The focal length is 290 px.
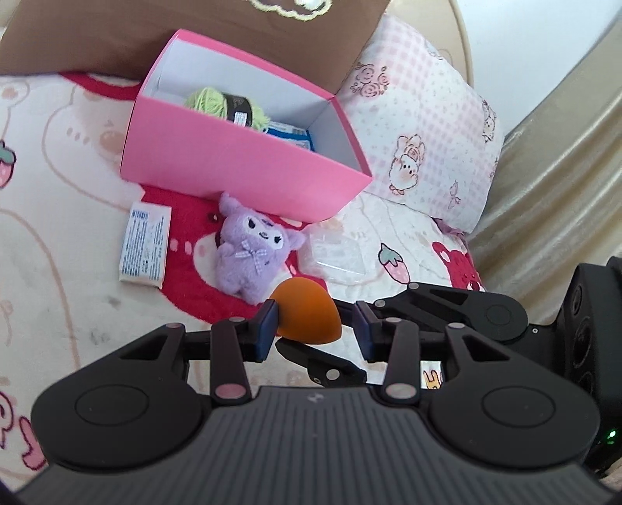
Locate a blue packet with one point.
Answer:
(292, 134)

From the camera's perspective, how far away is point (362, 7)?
380 millimetres

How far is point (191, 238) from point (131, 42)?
1.012ft

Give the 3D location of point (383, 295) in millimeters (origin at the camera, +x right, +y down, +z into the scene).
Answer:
(101, 80, 410)

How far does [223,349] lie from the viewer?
0.268 feet

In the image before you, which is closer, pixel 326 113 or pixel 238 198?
pixel 238 198

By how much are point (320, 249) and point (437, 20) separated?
621mm

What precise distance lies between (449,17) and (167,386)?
0.803 m

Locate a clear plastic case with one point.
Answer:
[338,253]

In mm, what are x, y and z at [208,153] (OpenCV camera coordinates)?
(-103, -85, 262)

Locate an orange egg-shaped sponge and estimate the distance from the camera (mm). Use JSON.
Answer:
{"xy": [307, 315], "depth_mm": 163}

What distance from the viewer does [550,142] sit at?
77.1 centimetres

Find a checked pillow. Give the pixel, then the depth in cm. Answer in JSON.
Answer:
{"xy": [420, 128], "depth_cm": 56.4}

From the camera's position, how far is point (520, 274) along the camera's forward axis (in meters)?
0.825

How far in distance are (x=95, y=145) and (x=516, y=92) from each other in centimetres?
116.3

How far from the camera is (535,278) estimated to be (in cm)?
77.2

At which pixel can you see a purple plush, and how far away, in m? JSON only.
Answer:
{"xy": [249, 256], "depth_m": 0.268}

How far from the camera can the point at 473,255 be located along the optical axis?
102.3cm

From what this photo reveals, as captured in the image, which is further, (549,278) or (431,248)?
(549,278)

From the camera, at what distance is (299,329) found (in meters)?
0.163

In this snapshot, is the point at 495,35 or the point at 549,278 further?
the point at 549,278

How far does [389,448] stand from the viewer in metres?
0.044

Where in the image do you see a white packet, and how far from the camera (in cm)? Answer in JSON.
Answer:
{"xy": [146, 241], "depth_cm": 22.4}
